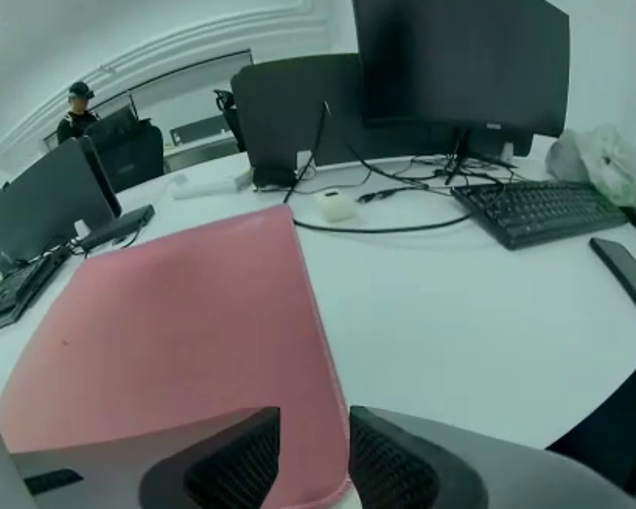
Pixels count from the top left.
* **dist the point at column 426, row 84 to the point at column 114, row 410 (millimeters):** 623
* **the point at column 417, row 248 camera distance (millimeters):** 264
* **the point at column 114, row 410 compared to the point at column 389, row 217, nearer:** point at column 114, row 410
* **depth difference (the point at column 171, row 159 farther than the point at column 471, row 354) (millimeters):** 2480
* **straight-line distance the point at column 389, row 217 to the point at column 345, row 383 (millimeters):** 252
* **the point at column 471, row 354 / the point at column 417, row 248 distance (millimeters):** 141
